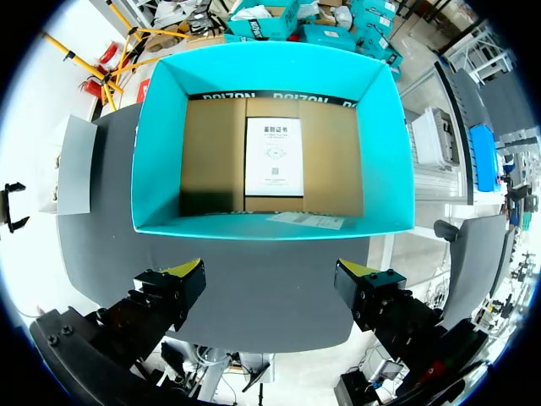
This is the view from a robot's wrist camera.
In camera coordinates, the teal shoebox has a depth of 23.8 cm.
A gripper closing on the white printed sheet needs an opening of about 11.3 cm.
The z-distance from the camera to the white printed sheet is 34.7 cm.
